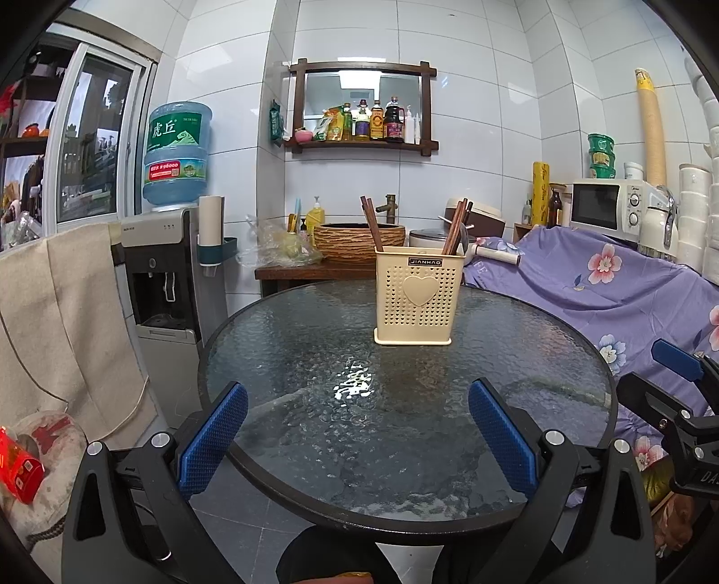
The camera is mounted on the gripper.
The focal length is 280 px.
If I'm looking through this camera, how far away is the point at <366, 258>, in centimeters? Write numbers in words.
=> one hundred three centimetres
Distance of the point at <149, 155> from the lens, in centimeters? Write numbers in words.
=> sixty-five centimetres
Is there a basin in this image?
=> yep
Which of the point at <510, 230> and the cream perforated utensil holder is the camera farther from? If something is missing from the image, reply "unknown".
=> the point at <510, 230>
